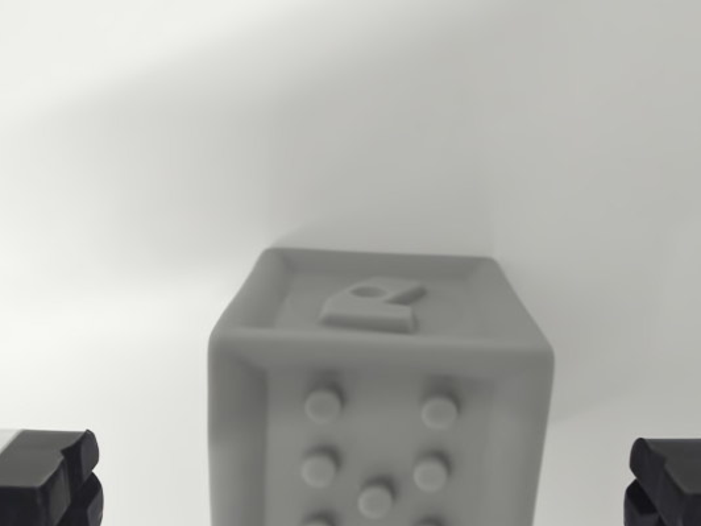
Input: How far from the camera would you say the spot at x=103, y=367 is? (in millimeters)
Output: 166 millimeters from the camera.
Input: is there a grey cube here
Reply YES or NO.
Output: YES.
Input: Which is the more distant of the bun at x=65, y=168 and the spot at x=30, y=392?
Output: This image doesn't seem to have a bun in it.
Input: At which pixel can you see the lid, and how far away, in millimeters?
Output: I'd need a view that shows the lid, and this one doesn't.
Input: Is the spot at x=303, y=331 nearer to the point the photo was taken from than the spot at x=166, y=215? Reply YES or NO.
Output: YES.
